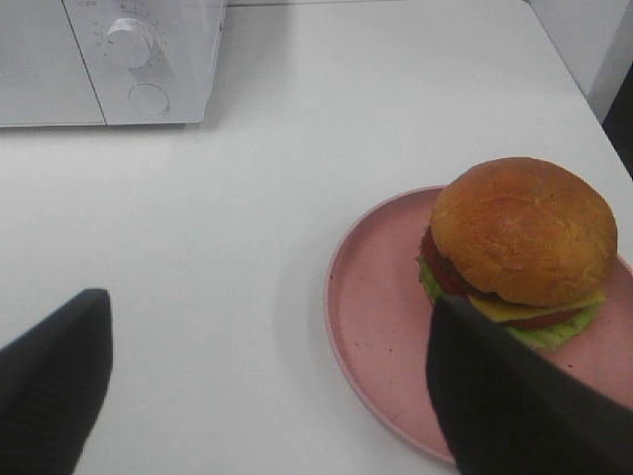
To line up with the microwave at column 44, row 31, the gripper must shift left.
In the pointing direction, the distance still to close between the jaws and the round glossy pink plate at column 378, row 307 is 23 cm.
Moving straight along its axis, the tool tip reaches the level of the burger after 18 cm.
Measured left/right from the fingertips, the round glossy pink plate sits 8 cm right.
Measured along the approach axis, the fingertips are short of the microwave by 37 cm.
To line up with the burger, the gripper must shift right.
